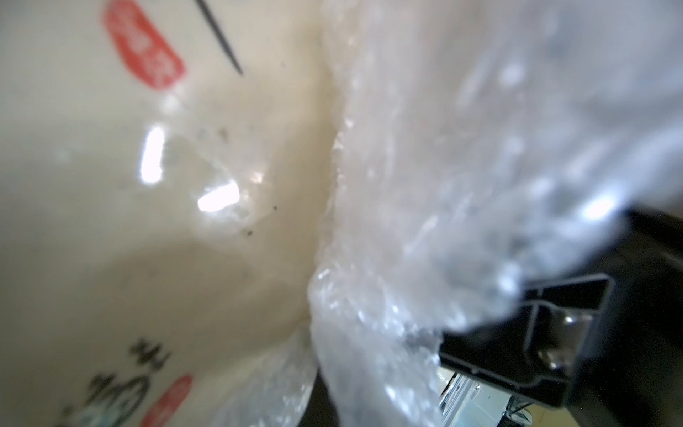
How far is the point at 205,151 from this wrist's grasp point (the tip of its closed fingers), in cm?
8.1

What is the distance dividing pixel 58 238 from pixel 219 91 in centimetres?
4.2

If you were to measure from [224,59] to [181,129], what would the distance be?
18 millimetres

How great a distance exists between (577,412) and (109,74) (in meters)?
0.163

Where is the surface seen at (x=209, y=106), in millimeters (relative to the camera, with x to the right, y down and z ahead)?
(-30, -22, 54)

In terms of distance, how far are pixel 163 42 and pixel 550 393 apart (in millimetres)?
149

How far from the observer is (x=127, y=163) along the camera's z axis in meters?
0.049

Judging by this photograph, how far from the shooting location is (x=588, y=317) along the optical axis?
68mm

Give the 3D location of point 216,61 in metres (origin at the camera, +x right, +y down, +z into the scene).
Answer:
(-0.027, -0.031, 0.053)

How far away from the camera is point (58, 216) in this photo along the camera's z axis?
45 mm

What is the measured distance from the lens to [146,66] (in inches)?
1.87

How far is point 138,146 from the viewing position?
0.050 metres

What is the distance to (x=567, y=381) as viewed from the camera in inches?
3.12

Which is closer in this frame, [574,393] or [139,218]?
[139,218]

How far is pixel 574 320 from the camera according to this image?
7.3cm

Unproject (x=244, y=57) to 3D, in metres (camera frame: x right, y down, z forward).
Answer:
(-0.022, -0.033, 0.055)

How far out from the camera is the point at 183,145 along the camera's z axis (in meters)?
0.054

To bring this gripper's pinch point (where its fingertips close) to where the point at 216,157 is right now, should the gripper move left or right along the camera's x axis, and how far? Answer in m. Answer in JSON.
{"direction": "left", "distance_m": 0.030}

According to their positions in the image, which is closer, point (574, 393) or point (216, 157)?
point (216, 157)

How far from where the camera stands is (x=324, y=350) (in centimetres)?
7.7

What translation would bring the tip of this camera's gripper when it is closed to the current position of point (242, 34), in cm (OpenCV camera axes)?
(-2.2, -8.8, -4.2)
